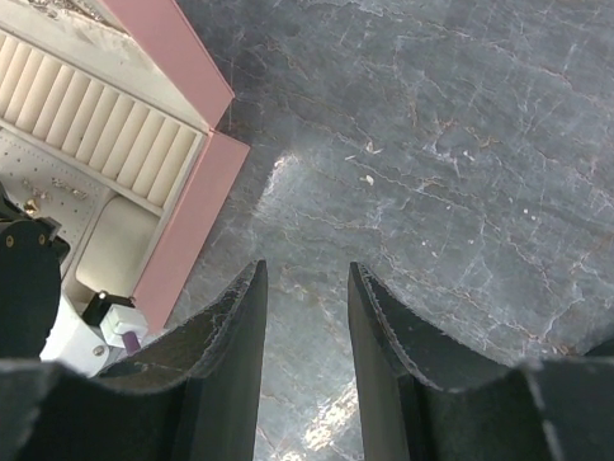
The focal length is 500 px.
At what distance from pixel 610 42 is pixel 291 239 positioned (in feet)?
0.91

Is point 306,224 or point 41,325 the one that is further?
point 306,224

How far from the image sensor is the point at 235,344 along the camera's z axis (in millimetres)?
91

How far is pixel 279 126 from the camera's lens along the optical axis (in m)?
0.40

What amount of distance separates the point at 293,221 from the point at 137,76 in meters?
0.16

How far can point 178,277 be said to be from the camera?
1.292 feet

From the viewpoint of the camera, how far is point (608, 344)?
0.34m

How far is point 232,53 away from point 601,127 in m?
0.29

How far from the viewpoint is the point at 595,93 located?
1.146 ft

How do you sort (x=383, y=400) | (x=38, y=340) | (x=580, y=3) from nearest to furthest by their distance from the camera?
(x=383, y=400), (x=38, y=340), (x=580, y=3)

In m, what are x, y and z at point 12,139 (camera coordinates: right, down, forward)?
(-0.219, -0.068, 0.365)

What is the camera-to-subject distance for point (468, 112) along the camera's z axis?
36.8cm

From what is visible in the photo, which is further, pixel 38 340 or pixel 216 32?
pixel 216 32

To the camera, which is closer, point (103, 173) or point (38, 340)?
point (38, 340)

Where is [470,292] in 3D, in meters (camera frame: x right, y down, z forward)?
(0.122, 0.046, 0.371)

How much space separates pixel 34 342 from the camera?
18.7cm

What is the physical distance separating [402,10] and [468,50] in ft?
0.20

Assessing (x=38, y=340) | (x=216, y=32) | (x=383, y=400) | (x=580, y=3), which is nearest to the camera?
(x=383, y=400)

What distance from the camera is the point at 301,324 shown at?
39.9cm

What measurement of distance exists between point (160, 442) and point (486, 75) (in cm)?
37.2

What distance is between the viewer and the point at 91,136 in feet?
1.18

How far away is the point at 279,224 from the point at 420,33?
185 millimetres

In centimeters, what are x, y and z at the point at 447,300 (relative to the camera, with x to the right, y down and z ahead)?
(10.6, 5.2, 37.5)
